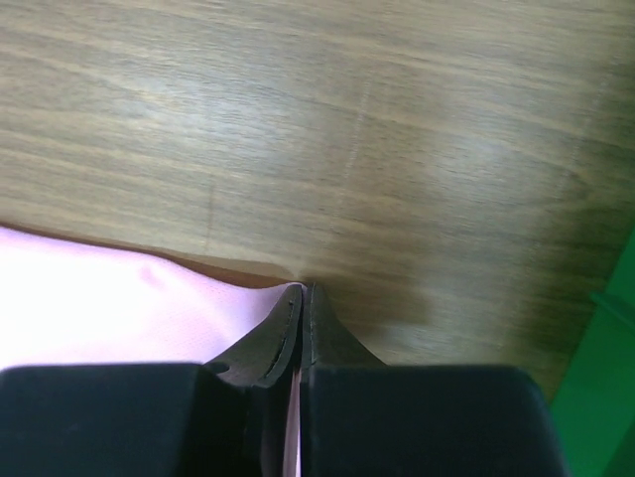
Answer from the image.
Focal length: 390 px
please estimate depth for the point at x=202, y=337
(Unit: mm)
approx. 162 mm
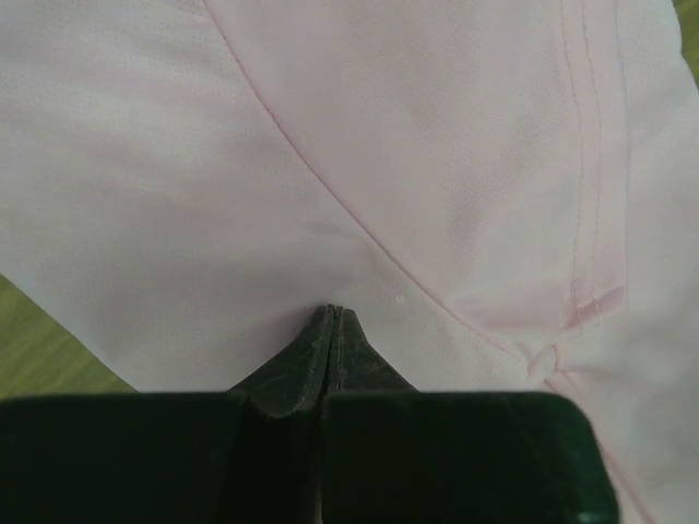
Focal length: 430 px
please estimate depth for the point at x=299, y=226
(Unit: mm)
approx. 140 mm
